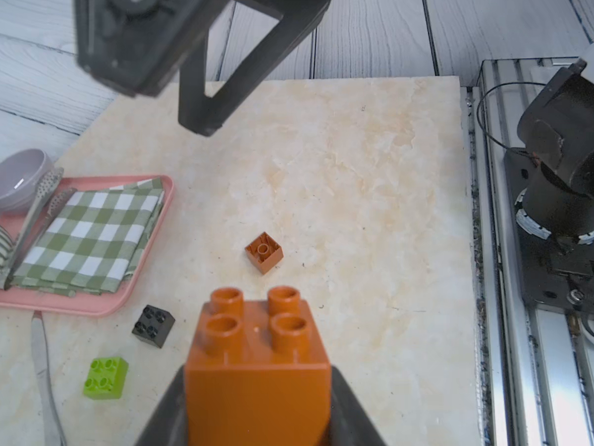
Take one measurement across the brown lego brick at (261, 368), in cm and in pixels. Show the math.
Actual size ≈ 2.9 cm
Edge pixels: (184, 371), (330, 366)
Size in pixels = √((330 − 184)² + (371 − 366)²) = 146 px
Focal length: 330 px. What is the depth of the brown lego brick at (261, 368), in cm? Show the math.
Distance from the camera = focal length × actual size ÷ size in pixels = 330 × 2.9 ÷ 146 = 6.6 cm
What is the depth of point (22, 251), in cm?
44.4
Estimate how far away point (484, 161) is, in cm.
41.7
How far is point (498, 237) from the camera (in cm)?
35.3
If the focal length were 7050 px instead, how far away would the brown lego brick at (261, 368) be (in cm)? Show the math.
Distance from the camera = focal length × actual size ÷ size in pixels = 7050 × 2.9 ÷ 146 = 140.0 cm
